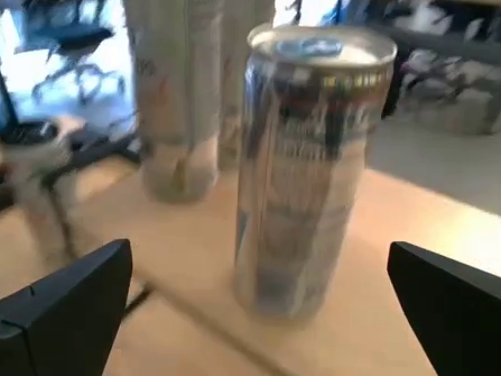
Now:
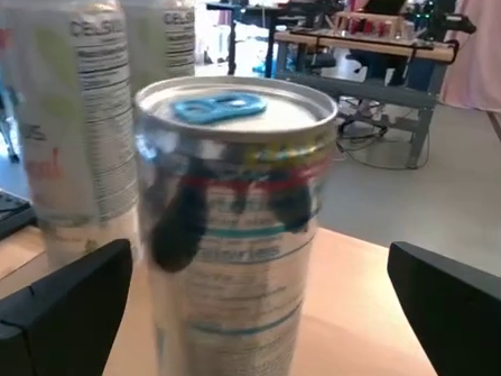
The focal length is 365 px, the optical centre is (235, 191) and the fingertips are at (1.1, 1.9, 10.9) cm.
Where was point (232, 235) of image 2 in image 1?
[311, 142]
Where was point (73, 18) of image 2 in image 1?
out of view
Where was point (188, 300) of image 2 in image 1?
[270, 188]
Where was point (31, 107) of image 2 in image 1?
[147, 45]
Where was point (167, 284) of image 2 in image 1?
[256, 176]
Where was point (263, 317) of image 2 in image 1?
[325, 207]
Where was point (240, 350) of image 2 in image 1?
[305, 232]
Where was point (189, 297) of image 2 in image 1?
[271, 186]
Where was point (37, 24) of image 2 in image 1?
out of view
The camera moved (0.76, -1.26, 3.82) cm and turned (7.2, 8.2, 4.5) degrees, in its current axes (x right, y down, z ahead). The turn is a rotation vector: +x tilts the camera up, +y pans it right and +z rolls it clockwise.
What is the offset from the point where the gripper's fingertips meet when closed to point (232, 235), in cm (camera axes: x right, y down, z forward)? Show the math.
In image 1: (311, 142)
Lens distortion: small
Corrected for the turn = (311, 142) rotated by (-7.2, -8.2, -4.5) degrees = (255, 185)
Shift in y = 185 - 235 = -50 px
Pixels from centre = 185 - 191 = -6 px
Depth = (focal length * move down - pixels from centre * move ahead) / shift = (365 * (-1.26) - (-6) * 3.82) / (-50) = (-459.9 - (-22.92)) / (-50) = -436.98 / (-50) = 8.7 cm
Right of the camera = (x - centre x) * depth / focal length = (232 - 235) * 8.7 / 365 = -0.1 cm
Down from the camera = (y - centre y) * depth / focal length = (235 - 191) * 8.7 / 365 = 1.0 cm
Offset = (right, down, depth) - fingertips = (-0.1, 1.0, 8.7) - (1.1, 1.9, 10.9) = (-1.2, -0.9, -2.2) cm
Between the fingers? maybe
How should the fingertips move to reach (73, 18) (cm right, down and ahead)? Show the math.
In image 1: out of view, so can't triangulate
Depth ≈ 14.2 cm
Right of the camera = (x - centre x) * depth / focal length = (73 - 235) * 14.2 / 365 = -6.3 cm
Down from the camera = (y - centre y) * depth / focal length = (18 - 191) * 14.2 / 365 = -6.7 cm
Offset = (right, down, depth) - fingertips = (-6.3, -6.7, 14.2) - (1.1, 1.9, 10.9) = (-7.4, -8.6, 3.3) cm
Between the fingers? no
